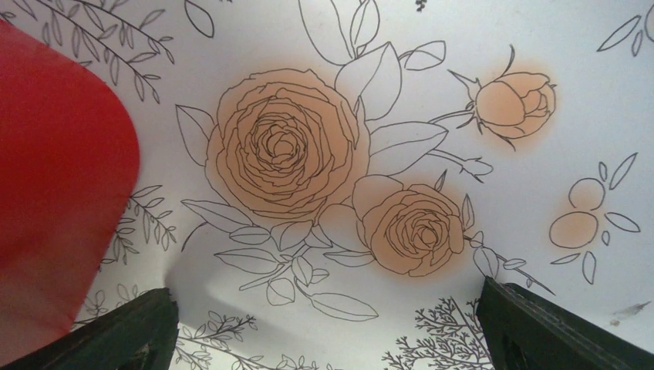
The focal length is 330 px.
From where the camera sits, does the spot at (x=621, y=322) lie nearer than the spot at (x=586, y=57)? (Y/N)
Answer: N
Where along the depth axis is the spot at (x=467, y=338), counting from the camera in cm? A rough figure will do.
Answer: 10 centimeters
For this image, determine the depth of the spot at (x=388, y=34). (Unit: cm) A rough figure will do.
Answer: 8 centimeters
